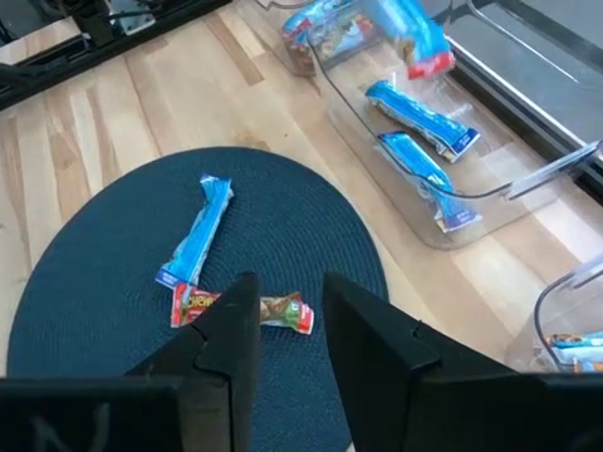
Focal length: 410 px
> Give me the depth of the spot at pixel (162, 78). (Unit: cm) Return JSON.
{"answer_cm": 57.2}
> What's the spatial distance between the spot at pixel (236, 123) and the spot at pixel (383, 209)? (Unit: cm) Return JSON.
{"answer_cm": 21.5}
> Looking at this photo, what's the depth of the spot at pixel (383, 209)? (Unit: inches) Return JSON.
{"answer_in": 16.4}
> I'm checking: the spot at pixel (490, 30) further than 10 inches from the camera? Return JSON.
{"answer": true}
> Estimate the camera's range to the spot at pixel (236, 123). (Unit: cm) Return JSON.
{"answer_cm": 50.4}
